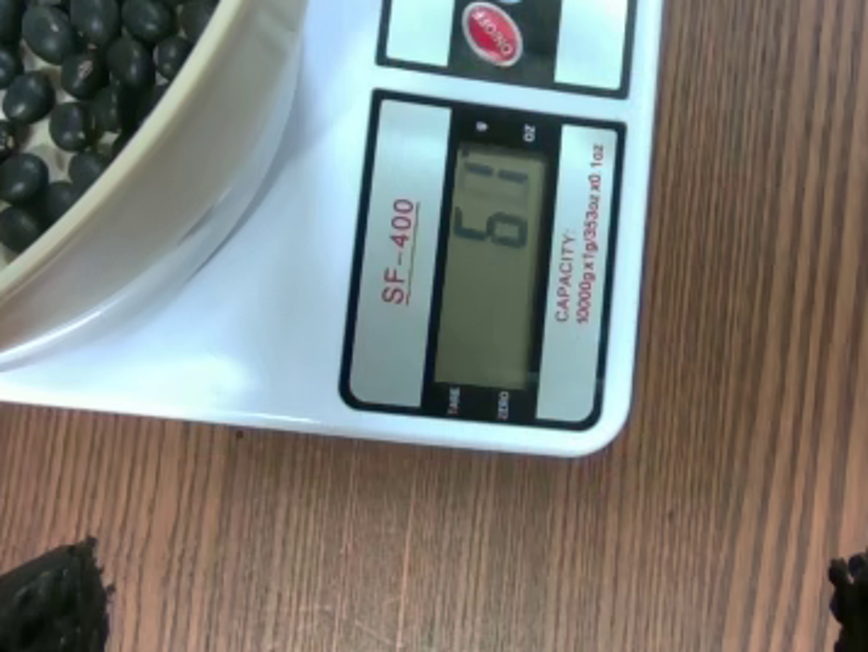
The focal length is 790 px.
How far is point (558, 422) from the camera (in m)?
0.166
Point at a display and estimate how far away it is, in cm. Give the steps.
Location: (502, 176)
Edges: (481, 384), (503, 149)
Size in the image = √((503 - 481)² + (384 - 149)²) = 236 px
Physical size ≈ 5.0 cm
Distance from the camera = focal length × physical size / size in the image = 790 × 5.0 / 236 = 16.7 cm
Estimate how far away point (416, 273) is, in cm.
16.5
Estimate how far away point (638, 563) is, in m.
0.181
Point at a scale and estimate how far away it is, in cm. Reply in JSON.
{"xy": [409, 305], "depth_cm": 16.5}
